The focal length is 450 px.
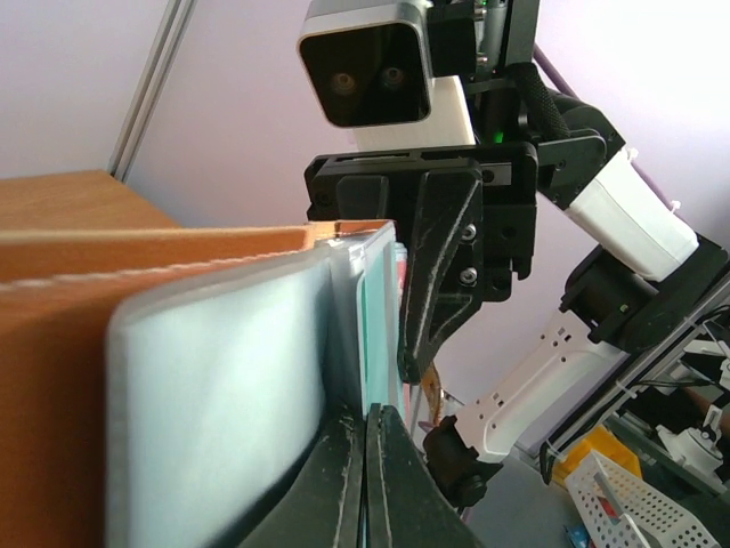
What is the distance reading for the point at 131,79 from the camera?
0.795m

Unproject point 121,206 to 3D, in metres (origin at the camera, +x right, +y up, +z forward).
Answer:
(-0.434, 0.117, 0.803)

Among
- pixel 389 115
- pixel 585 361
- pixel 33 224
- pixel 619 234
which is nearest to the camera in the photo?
pixel 389 115

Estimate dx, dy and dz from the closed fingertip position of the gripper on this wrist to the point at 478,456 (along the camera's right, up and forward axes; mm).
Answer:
(133, -177, 410)

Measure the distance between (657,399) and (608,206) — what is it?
1225mm

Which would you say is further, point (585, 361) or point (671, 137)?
point (671, 137)

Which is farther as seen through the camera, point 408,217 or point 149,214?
point 149,214

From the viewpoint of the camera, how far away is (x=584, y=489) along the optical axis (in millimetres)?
767

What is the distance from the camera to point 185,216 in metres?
0.898

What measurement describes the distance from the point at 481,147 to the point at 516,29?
0.297 ft

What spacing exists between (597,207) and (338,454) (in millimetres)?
319

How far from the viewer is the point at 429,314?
147 mm

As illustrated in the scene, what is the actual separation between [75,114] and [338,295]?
0.833m

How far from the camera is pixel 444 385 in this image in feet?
2.913

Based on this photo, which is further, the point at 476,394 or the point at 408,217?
the point at 476,394

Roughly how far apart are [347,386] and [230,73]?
827mm

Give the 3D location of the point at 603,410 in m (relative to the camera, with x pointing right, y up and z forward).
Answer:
(0.437, -0.252, 0.799)

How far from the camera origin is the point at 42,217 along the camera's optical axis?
0.662 meters

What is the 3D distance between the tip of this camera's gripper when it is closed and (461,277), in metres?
0.102

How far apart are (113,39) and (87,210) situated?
0.278 m

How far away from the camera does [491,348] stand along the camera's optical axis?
2.763ft

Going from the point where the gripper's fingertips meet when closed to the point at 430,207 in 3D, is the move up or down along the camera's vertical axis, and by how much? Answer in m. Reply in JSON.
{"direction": "up", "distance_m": 0.057}

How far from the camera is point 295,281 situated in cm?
8.4

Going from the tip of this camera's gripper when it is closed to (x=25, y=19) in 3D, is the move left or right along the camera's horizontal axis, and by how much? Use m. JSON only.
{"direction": "left", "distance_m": 0.436}

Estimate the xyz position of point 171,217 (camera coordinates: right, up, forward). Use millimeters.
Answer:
(-386, 108, 905)

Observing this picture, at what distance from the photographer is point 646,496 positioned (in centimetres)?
83.2

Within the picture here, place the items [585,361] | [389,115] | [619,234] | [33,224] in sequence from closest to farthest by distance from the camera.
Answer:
[389,115] < [619,234] < [585,361] < [33,224]
